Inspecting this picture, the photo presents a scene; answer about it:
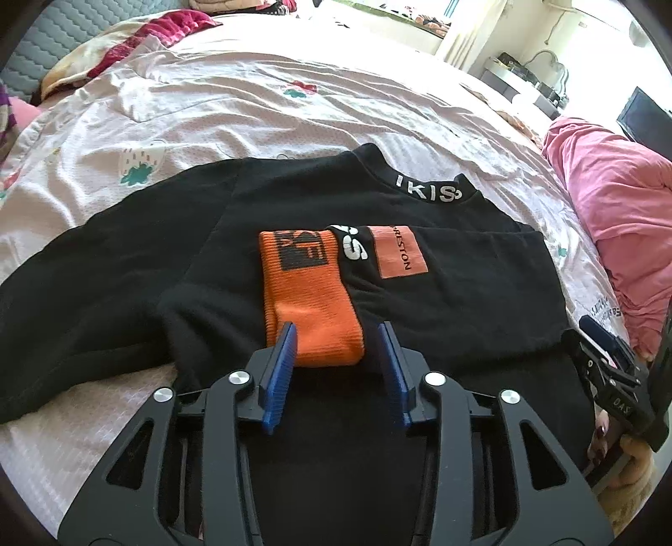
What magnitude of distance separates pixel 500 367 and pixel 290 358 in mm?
168

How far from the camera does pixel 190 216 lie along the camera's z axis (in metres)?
0.158

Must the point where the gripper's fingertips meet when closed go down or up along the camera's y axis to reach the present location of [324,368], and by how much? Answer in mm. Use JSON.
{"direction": "down", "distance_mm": 20}

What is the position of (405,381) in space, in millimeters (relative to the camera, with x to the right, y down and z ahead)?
(22, 36, 74)

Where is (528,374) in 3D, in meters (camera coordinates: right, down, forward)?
(0.170, 0.094, 0.166)

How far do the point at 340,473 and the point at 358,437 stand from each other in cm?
2.2

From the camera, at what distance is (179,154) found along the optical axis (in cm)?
19.0

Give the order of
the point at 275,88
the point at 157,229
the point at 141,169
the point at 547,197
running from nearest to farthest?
the point at 157,229
the point at 141,169
the point at 275,88
the point at 547,197

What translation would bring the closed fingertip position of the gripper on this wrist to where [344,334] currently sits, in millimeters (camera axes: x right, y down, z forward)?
(5, 1, 5)

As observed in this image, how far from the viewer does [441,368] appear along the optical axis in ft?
0.485

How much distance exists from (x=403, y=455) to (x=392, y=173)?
24.3cm

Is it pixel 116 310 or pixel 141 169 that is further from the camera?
pixel 141 169

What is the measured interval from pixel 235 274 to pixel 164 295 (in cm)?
4.6

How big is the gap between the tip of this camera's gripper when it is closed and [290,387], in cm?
3.6

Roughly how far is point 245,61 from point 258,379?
515mm

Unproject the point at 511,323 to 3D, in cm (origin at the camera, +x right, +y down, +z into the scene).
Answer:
(16.0, 5.1, 19.2)

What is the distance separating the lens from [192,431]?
60 millimetres

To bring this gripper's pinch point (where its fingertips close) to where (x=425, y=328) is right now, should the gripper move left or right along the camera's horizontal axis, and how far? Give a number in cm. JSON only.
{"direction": "right", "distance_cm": 5.9}

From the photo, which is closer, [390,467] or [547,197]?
[390,467]

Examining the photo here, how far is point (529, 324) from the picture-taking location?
19.8 centimetres

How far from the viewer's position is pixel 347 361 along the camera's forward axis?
0.438ft

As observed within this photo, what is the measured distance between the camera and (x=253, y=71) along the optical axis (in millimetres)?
329

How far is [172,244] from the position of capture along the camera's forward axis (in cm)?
14.4

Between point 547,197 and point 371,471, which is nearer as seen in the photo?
point 371,471

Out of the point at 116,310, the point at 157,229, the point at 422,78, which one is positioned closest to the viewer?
the point at 116,310

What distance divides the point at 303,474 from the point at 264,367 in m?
0.064

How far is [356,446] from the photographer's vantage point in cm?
11.2
